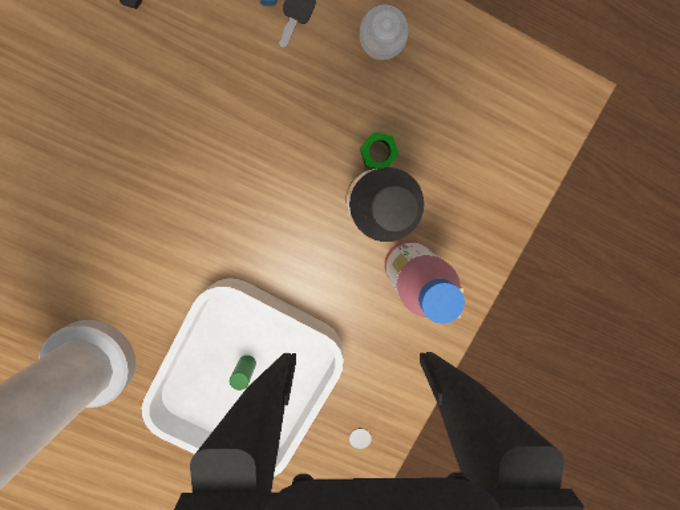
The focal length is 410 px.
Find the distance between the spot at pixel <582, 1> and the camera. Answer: It's 116.9 cm away.
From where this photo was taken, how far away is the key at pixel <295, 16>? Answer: Close to 36.9 cm.
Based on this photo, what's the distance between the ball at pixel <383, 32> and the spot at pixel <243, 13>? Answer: Looks like 13.3 cm.
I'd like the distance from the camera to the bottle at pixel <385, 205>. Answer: Its depth is about 27.2 cm.
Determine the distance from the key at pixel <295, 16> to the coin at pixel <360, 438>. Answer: 43.5 cm or so.
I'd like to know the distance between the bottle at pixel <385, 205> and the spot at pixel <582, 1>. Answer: 131.7 cm
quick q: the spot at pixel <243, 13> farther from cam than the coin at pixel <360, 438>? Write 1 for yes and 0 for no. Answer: 0
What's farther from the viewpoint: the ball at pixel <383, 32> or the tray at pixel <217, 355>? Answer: My answer is the tray.
